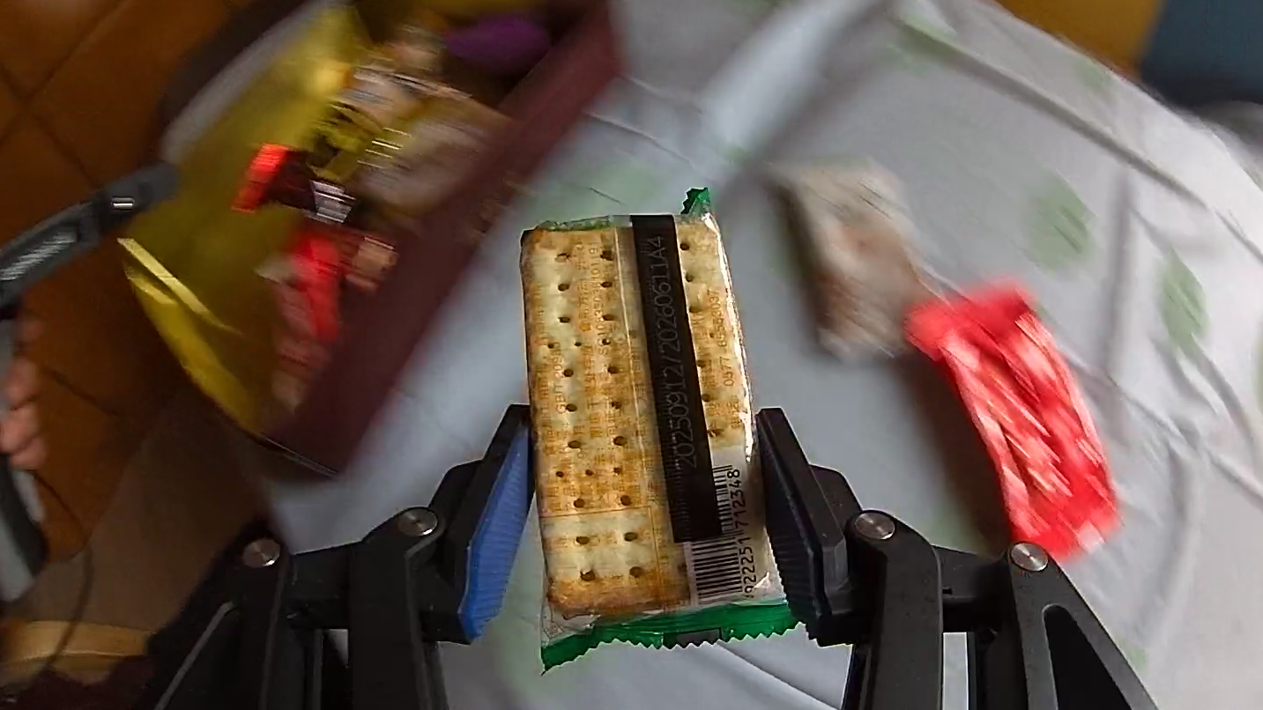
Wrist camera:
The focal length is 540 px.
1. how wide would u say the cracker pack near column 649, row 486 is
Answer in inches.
1.8 in
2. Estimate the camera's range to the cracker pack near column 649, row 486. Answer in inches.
4.0 in
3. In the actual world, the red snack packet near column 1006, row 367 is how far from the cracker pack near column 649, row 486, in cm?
14.9 cm
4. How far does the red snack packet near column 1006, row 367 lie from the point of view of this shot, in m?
0.166 m
